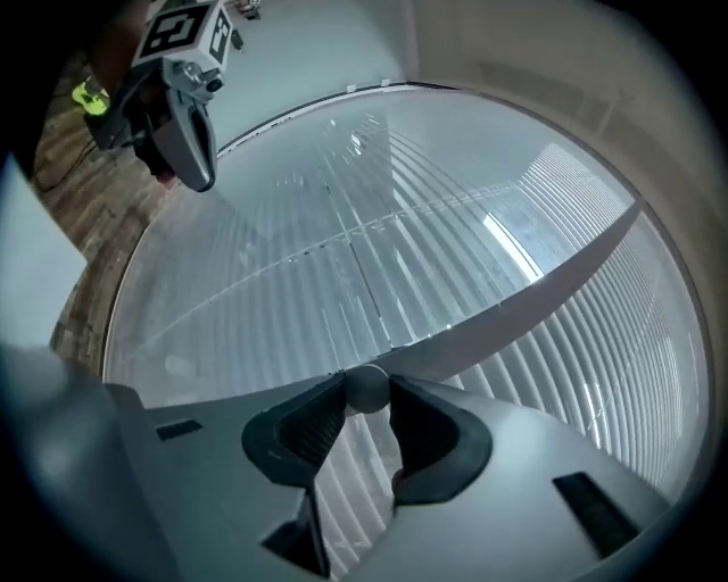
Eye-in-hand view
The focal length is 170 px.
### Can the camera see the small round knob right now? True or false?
true

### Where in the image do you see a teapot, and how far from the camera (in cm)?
not in view

